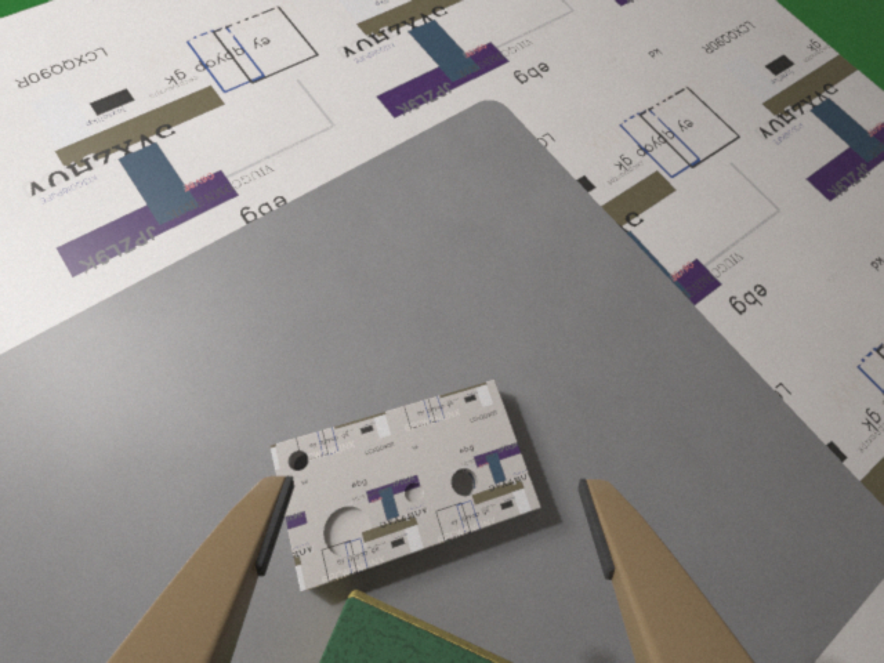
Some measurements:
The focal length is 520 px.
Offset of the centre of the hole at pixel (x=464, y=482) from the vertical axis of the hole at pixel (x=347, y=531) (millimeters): 68
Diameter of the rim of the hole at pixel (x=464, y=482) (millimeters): 15
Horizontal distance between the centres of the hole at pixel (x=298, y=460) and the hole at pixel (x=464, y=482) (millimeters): 93
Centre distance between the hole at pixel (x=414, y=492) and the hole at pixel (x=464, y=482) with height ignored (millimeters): 29
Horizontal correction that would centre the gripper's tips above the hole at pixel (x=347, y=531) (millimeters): 38
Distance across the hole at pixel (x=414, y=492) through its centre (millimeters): 11
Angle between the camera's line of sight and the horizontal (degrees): 68
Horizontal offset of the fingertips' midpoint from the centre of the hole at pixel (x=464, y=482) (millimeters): 30
